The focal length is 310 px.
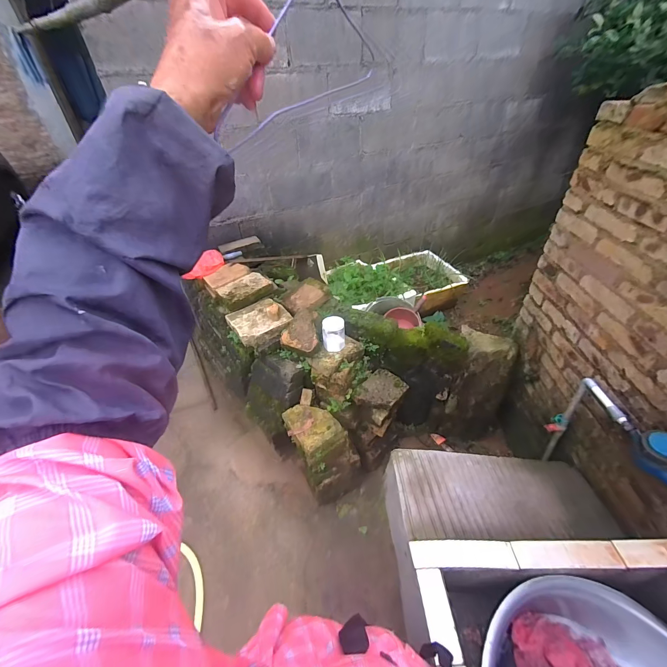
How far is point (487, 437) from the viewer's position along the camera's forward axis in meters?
1.618

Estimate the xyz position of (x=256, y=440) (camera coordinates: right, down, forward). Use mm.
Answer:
(-403, 563, 1619)

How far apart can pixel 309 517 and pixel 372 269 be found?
1394 millimetres

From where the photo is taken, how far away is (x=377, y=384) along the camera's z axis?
1.313m

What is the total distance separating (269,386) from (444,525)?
0.800 m

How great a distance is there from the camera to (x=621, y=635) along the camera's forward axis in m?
0.676

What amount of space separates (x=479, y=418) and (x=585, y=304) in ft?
2.294

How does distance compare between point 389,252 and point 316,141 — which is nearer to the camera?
point 316,141

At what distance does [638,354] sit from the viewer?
85.0 centimetres

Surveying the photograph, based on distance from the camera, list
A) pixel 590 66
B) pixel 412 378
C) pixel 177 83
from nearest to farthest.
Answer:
pixel 177 83, pixel 412 378, pixel 590 66

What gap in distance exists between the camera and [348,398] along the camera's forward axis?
1.257 metres

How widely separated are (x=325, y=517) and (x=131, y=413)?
134.1 centimetres

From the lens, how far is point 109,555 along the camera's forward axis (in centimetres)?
14.9

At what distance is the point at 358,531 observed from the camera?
1.277m

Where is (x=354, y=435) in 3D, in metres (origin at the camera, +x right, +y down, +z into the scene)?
(0.091, 0.439, 1.328)

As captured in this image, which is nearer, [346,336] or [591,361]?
[591,361]

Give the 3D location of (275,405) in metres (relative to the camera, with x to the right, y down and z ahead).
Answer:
(-0.247, 0.307, 1.314)

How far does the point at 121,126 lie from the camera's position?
186 millimetres

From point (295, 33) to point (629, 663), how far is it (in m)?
2.372

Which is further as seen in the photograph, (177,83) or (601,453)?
(601,453)

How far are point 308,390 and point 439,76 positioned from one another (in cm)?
204.4

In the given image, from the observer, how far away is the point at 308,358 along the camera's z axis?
127.4cm

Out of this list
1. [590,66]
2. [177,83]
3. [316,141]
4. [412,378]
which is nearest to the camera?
[177,83]
